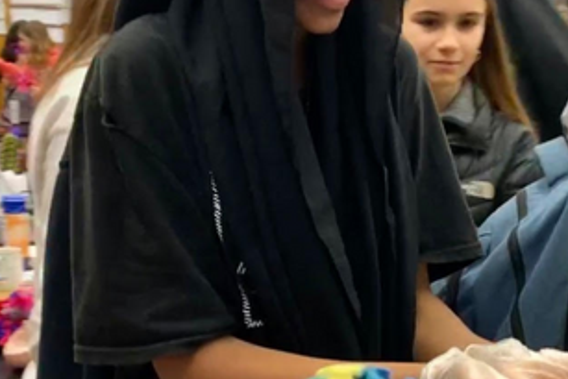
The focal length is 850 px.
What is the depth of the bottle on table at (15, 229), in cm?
242.4
